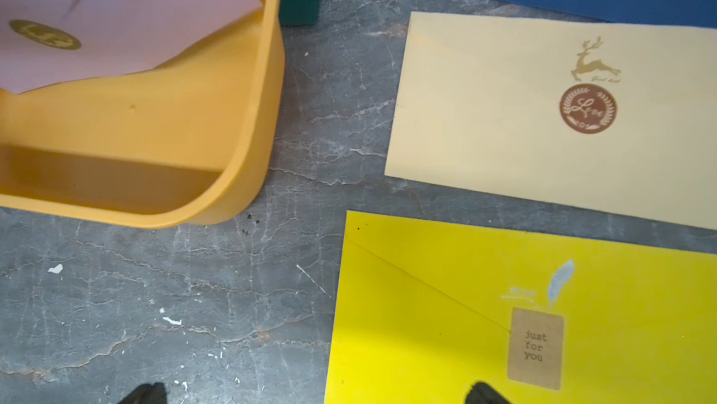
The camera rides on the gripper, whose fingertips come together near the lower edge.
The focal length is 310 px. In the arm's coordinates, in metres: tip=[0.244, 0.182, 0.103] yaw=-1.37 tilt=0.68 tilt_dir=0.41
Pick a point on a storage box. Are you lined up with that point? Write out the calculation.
Storage box: pixel (262, 87)
Where the gripper would land if lowered straight down: (342, 344)
Gap right in the picture ≈ -0.030 m
Gap up in the picture ≈ 0.116 m
Picture right, in the arm's axes = (cos(yaw), sin(yaw)) = (cos(-1.37), sin(-1.37)) = (0.199, -0.980)
Picture up, in the arm's axes = (-sin(yaw), cos(yaw)) = (0.980, 0.199)
Move = gap right · picture right + gap up · picture up = -0.030 · (0.199, -0.980) + 0.116 · (0.980, 0.199) = (0.108, 0.052) m
Target = tip + move = (0.244, 0.182) + (0.108, 0.052) = (0.352, 0.234) m
Length of the move = √(0.108² + 0.052²) = 0.120 m
Lined up (within 0.02 m)? 0.120 ≥ 0.02, so no
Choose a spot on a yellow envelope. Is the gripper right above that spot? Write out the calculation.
Yellow envelope: pixel (554, 291)
Where the gripper would land if lowered straight down: (342, 344)
Gap right in the picture ≈ 0.120 m
Gap up in the picture ≈ 0.032 m
Picture right, in the arm's axes = (cos(yaw), sin(yaw)) = (cos(-1.37), sin(-1.37)) = (0.199, -0.980)
Picture up, in the arm's axes = (-sin(yaw), cos(yaw)) = (0.980, 0.199)
Move = gap right · picture right + gap up · picture up = 0.120 · (0.199, -0.980) + 0.032 · (0.980, 0.199) = (0.055, -0.111) m
Target = tip + move = (0.244, 0.182) + (0.055, -0.111) = (0.299, 0.071) m
Length of the move = √(0.055² + (-0.111)²) = 0.124 m
Lined up (within 0.02 m)? 0.124 ≥ 0.02, so no
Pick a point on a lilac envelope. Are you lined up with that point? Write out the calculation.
Lilac envelope: pixel (93, 15)
Where the gripper would land if lowered straight down: (342, 344)
Gap right in the picture ≈ -0.141 m
Gap up in the picture ≈ 0.178 m
Picture right, in the arm's axes = (cos(yaw), sin(yaw)) = (cos(-1.37), sin(-1.37)) = (0.199, -0.980)
Picture up, in the arm's axes = (-sin(yaw), cos(yaw)) = (0.980, 0.199)
Move = gap right · picture right + gap up · picture up = -0.141 · (0.199, -0.980) + 0.178 · (0.980, 0.199) = (0.146, 0.174) m
Target = tip + move = (0.244, 0.182) + (0.146, 0.174) = (0.390, 0.356) m
Length of the move = √(0.146² + 0.174²) = 0.227 m
Lined up (within 0.02 m)? 0.227 ≥ 0.02, so no
